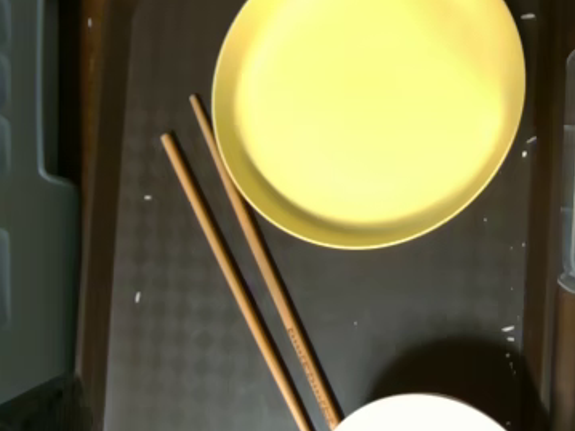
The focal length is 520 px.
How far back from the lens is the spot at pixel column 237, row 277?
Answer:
The camera is 338 mm from the spot at pixel column 237, row 277.
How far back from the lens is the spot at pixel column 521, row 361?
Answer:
The camera is 275 mm from the spot at pixel column 521, row 361.
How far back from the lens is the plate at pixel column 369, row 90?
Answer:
The camera is 317 mm from the plate at pixel column 369, row 90.
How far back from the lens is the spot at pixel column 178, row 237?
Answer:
The camera is 357 mm from the spot at pixel column 178, row 237.
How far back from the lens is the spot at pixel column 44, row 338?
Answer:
The camera is 388 mm from the spot at pixel column 44, row 338.
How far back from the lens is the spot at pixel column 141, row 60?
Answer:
The camera is 377 mm from the spot at pixel column 141, row 60.
